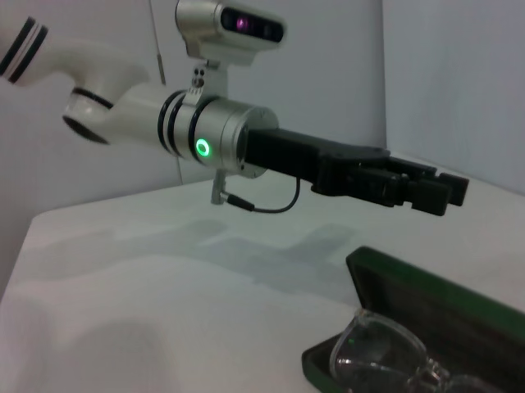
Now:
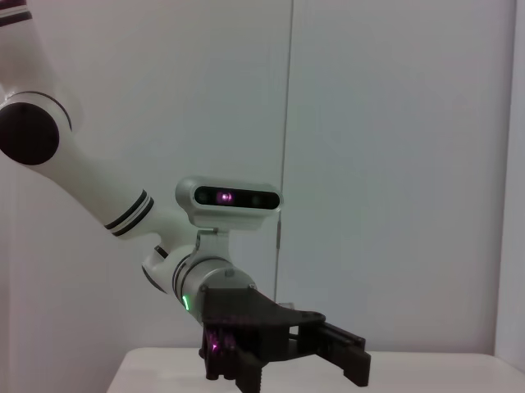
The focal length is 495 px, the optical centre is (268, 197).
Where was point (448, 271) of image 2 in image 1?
[336, 78]
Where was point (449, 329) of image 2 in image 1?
[344, 133]
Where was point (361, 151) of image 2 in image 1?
out of view
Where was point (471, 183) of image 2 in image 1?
out of view
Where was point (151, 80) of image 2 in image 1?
out of view
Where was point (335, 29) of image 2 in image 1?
out of view
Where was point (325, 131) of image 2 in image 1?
out of view
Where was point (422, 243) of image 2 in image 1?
[308, 54]
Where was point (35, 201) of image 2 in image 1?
out of view
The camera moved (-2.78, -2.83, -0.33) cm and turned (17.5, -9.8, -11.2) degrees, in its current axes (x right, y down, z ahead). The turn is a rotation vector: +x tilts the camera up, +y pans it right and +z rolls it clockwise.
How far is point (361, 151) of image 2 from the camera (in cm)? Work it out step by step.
Match in image 1: out of view, so can't triangulate
Depth by eye ≈ 78.9 cm
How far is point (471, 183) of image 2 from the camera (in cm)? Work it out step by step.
Match in image 1: out of view, so can't triangulate
Depth by eye ≈ 82.3 cm
